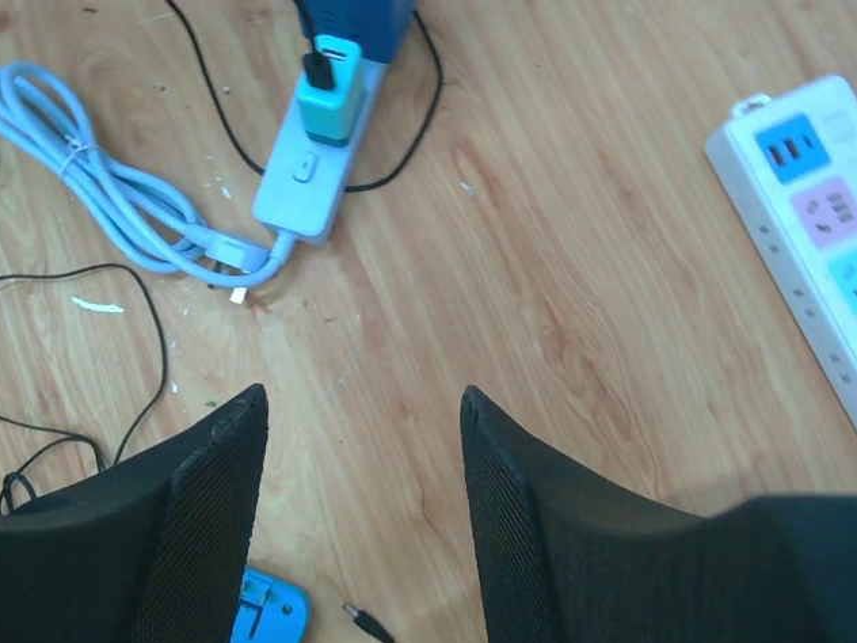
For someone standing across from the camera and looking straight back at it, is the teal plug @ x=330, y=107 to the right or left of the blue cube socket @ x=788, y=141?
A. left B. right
B.
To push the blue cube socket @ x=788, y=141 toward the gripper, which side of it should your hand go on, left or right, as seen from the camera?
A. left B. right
B.
